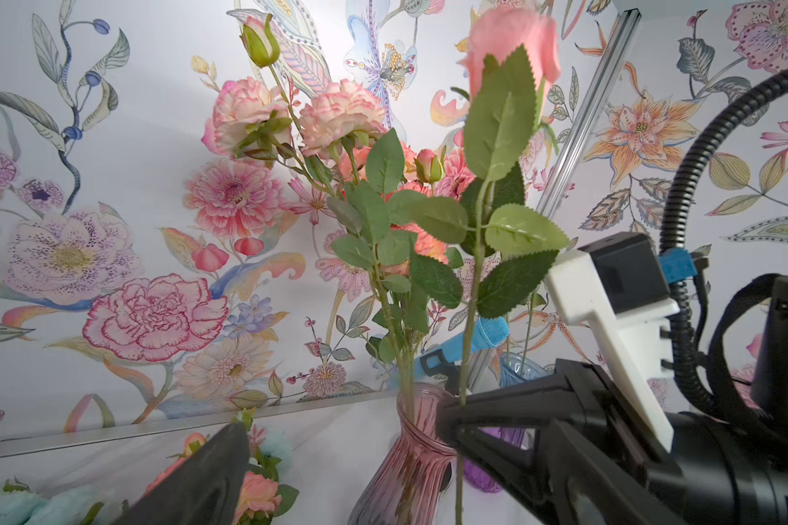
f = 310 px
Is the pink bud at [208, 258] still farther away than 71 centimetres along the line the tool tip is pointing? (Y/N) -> N.
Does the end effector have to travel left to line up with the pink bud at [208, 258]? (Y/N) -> Y.
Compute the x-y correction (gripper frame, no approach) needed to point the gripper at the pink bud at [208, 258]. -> 26.8 centimetres left, then 9.7 centimetres down.
